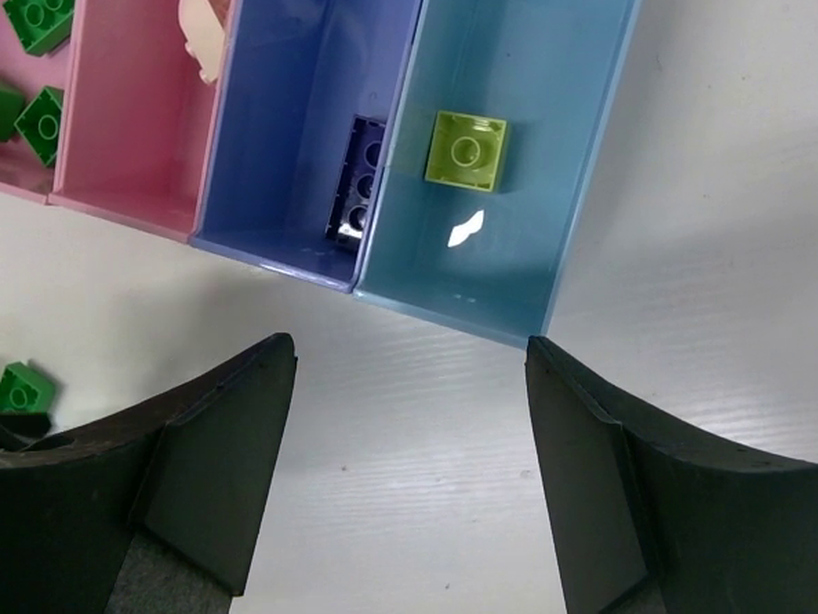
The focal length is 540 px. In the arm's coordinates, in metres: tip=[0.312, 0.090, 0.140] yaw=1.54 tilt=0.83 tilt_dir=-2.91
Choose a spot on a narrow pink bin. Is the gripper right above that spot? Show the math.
Narrow pink bin: at (138, 106)
Spot straight below the gripper: (451, 320)
Error right in the image ≈ -0.170 m
Error up in the image ≈ 0.096 m
Image right, in the arm's axes = (cos(yaw), sin(yaw)) = (cos(1.54), sin(1.54)) = (0.031, 1.000)
Image up, in the arm's axes = (-sin(yaw), cos(yaw)) = (-1.000, 0.031)
Move = error right * image right + error up * image up = -0.170 * (0.031, 1.000) + 0.096 * (-1.000, 0.031) = (-0.101, -0.167) m
Target = tip + move = (0.312, 0.090) + (-0.101, -0.167) = (0.211, -0.077) m
Distance to move = sqrt((-0.101)^2 + (-0.167)^2) = 0.195 m
Lined up (within 0.02 m)? 0.195 >= 0.02, so no
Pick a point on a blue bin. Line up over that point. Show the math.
Blue bin: at (524, 31)
Spot straight below the gripper: (451, 320)
Error right in the image ≈ 0.017 m
Error up in the image ≈ 0.127 m
Image right, in the arm's axes = (cos(yaw), sin(yaw)) = (cos(1.54), sin(1.54)) = (0.031, 1.000)
Image up, in the arm's axes = (-sin(yaw), cos(yaw)) = (-1.000, 0.031)
Move = error right * image right + error up * image up = 0.017 * (0.031, 1.000) + 0.127 * (-1.000, 0.031) = (-0.126, 0.021) m
Target = tip + move = (0.312, 0.090) + (-0.126, 0.021) = (0.186, 0.111) m
Distance to move = sqrt((-0.126)^2 + 0.021^2) = 0.128 m
Lined up already (within 0.02 m)? 0.128 >= 0.02, so no
